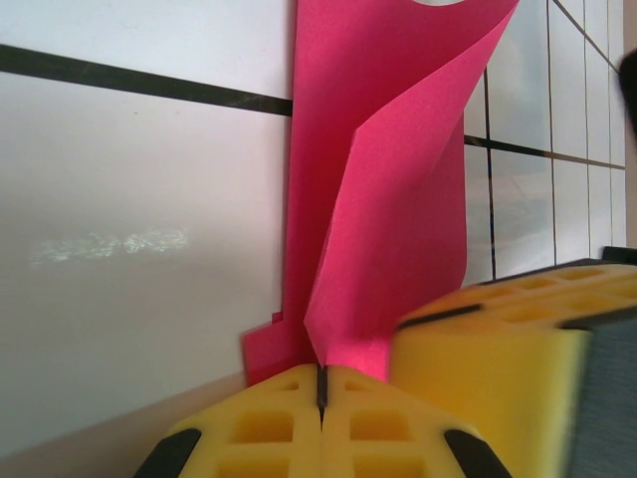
How much more distant than the surface at (250, 373) is the surface at (436, 22)? Report lengths in inches. No need to be exact. Digits only. Answer: 2
what is distance of the surface at (329, 170) to the camera
Report lengths in inches. No need to be exact. Digits only. Answer: 4
how far behind the surface at (176, 166), depth-wise, is the surface at (342, 28)? Report lengths in inches. No need to be exact. Digits only. Answer: 1
Quick one: depth of the surface at (240, 124)? Report lengths in inches. No need to be exact. Digits only. Answer: 3
i need the depth for the surface at (274, 173)
Report lengths in inches. No need to be exact. Digits only. Answer: 4
